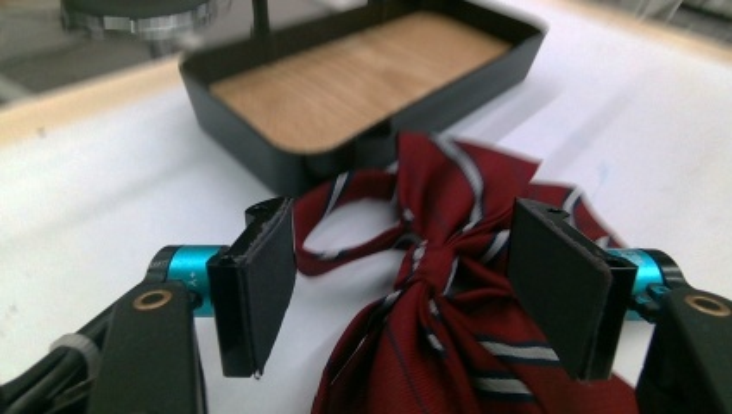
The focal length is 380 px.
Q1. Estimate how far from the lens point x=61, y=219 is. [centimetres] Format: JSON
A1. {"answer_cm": 14.4}

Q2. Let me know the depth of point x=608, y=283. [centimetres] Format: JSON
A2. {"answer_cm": 6.1}

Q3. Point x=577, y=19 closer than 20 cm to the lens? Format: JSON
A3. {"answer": false}

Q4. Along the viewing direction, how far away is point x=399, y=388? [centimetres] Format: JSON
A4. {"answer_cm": 8.8}

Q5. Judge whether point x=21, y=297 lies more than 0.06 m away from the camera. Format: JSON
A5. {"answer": true}

